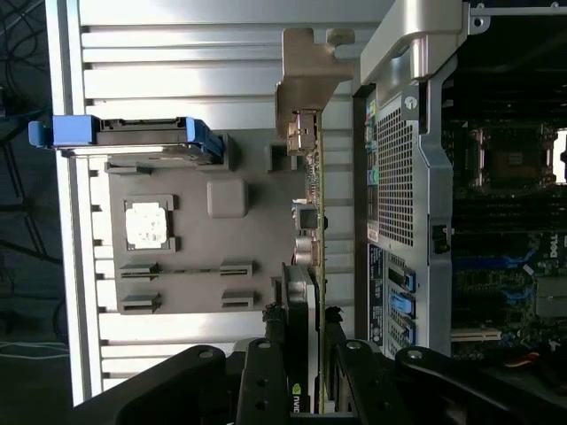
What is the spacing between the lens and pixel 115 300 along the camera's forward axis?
1.327 ft

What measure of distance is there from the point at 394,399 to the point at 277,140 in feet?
1.107

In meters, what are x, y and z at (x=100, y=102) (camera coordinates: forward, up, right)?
(0.394, 0.131, -0.207)

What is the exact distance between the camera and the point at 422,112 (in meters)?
0.247

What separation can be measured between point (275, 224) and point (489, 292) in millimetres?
255

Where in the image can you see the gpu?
[306,222]

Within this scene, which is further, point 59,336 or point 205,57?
point 59,336

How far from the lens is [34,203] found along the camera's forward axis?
120.9 cm

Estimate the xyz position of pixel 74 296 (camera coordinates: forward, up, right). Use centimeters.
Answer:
(40.3, -9.3, -24.2)

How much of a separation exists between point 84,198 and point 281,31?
0.291 metres

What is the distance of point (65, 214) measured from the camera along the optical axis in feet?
1.295

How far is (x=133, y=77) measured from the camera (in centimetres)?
38.8

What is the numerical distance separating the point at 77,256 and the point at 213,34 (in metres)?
0.297

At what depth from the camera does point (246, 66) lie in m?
0.387

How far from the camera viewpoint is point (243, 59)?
0.387 m

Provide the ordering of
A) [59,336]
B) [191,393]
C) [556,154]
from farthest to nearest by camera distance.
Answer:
1. [59,336]
2. [556,154]
3. [191,393]

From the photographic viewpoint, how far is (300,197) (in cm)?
39.5

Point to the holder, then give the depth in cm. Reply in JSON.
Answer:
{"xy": [205, 257], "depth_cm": 39.5}

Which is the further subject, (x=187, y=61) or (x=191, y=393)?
(x=187, y=61)

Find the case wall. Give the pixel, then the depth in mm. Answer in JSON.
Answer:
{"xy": [399, 177], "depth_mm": 288}
